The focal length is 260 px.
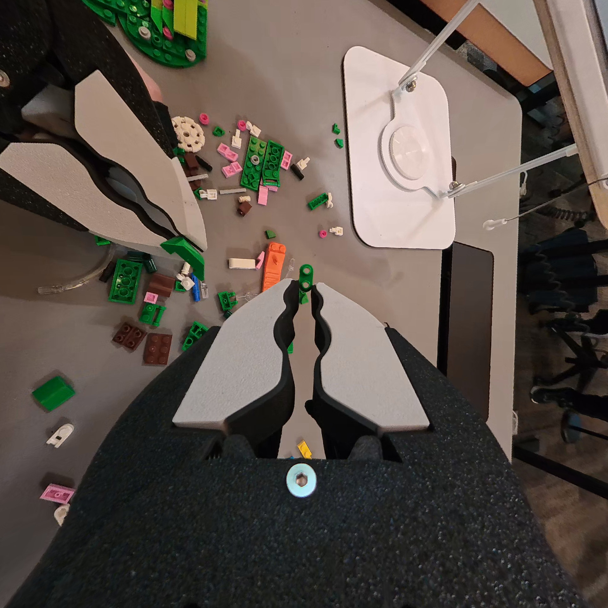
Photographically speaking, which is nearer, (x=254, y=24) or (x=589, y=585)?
(x=254, y=24)

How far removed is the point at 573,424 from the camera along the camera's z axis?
74.59 inches

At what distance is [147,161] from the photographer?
0.431 feet

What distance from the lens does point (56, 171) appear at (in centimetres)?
12.2

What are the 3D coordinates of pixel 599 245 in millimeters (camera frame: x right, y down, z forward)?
(1527, -300, 1316)

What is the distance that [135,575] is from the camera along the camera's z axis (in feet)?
0.126

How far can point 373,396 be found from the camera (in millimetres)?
70

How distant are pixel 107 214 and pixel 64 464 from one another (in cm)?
17.7

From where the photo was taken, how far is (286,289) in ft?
0.382

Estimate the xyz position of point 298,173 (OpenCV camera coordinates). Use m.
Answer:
(-0.006, -0.129, 0.252)

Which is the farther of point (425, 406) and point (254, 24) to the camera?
point (254, 24)

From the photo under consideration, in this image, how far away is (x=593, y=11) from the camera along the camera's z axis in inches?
6.09

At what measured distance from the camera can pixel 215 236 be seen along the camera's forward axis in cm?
22.4

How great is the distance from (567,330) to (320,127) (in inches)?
93.50

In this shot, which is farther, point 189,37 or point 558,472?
point 558,472

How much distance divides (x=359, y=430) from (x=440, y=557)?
0.027m

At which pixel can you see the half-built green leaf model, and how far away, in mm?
[164, 29], 199 mm

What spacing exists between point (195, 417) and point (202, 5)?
1.062 ft

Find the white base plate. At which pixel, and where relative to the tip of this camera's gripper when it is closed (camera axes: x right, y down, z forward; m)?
[401, 148], offset (0.115, -0.173, 0.157)
